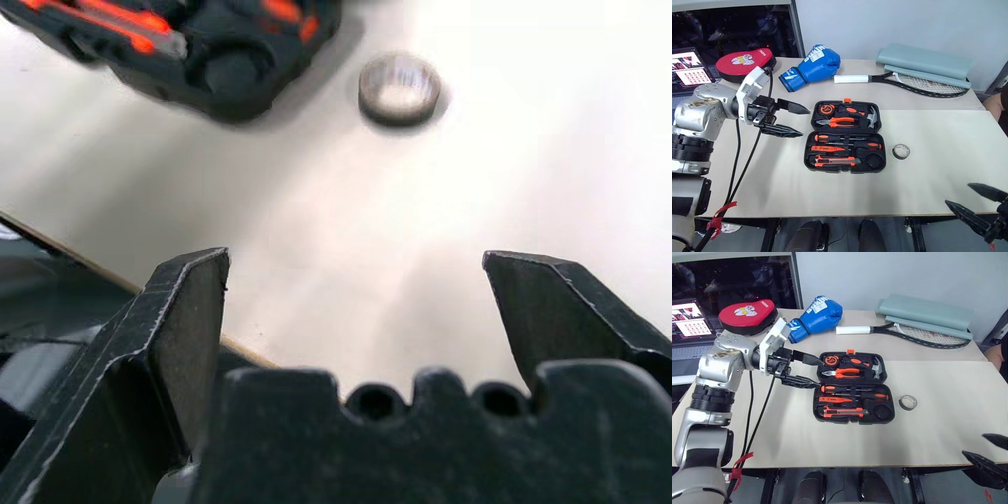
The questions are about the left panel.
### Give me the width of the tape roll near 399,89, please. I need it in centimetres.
I'd put it at 4.9 cm.

